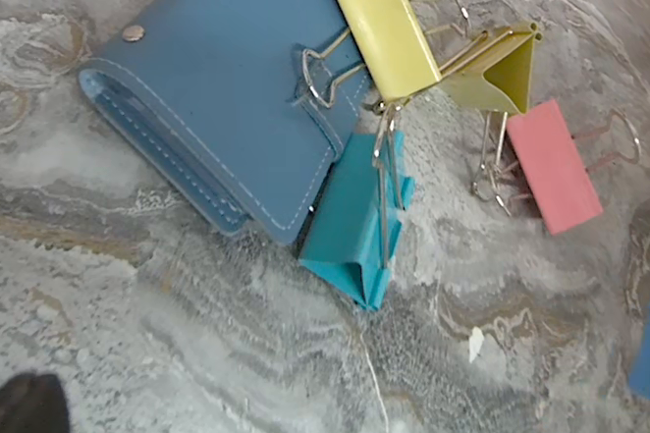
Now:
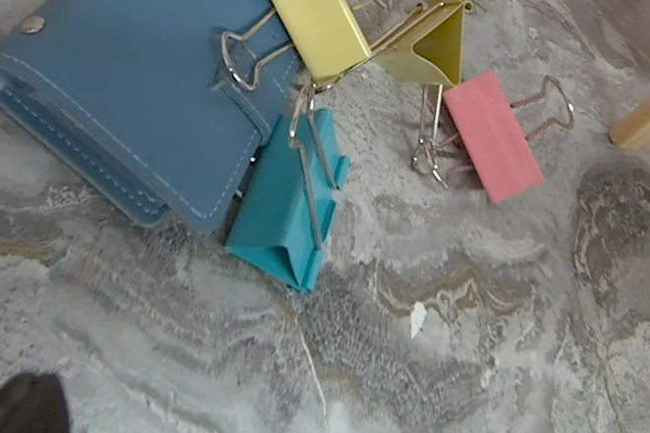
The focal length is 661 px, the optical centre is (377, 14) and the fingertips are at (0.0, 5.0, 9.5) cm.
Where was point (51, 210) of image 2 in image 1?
[139, 213]
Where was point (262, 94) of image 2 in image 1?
[336, 112]
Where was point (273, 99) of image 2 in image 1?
[346, 117]
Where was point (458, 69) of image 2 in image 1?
[525, 97]
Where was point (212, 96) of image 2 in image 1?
[291, 111]
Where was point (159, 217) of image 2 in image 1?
[240, 226]
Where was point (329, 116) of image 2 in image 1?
[399, 137]
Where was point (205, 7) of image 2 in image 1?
[286, 24]
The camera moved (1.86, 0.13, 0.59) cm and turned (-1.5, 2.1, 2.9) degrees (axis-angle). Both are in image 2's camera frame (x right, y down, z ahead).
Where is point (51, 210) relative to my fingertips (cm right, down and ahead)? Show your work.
Match in image 1: (139, 213)
Lens distortion: small
With the camera's turn undone = (139, 213) rotated by (1.5, -2.1, -2.9) degrees = (123, 209)
Shift in x = 123 - 51 = 72 px
Pixels from centre = 123 - 377 = -254 px
Depth = (focal length * move right - pixels from centre * move ahead) / shift = (661 * 1.86 - (-254) * 0.59) / 72 = (1229.46 - (-149.86)) / 72 = 1379.32 / 72 = 19.2 cm
Right of the camera: about -9.5 cm
Down from the camera: about 5.3 cm
Offset = (right, down, depth) - fingertips = (-9.5, 5.3, 19.2) - (0.0, 5.0, 9.5) = (-9.5, 0.3, 9.7) cm
If I closed now, would that point be between the fingertips? no
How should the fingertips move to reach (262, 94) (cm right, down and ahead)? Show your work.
Match in image 1: (336, 112)
Lens distortion: small
With the camera's turn undone = (336, 112) rotated by (1.5, -2.1, -2.9) degrees = (316, 97)
Shift in x = 316 - 262 = 54 px
Pixels from centre = 316 - 377 = -61 px
Depth = (focal length * move right - pixels from centre * move ahead) / shift = (661 * 1.86 - (-61) * 0.59) / 54 = (1229.46 - (-35.99)) / 54 = 1265.45 / 54 = 23.4 cm
Right of the camera = (x - centre x) * depth / focal length = (262 - 377) * 23.4 / 661 = -4.1 cm
Down from the camera = (y - centre y) * depth / focal length = (94 - 14) * 23.4 / 661 = 2.8 cm
Offset = (right, down, depth) - fingertips = (-4.1, 2.8, 23.4) - (0.0, 5.0, 9.5) = (-4.1, -2.2, 13.9) cm
If I closed now, would that point be between the fingertips? no
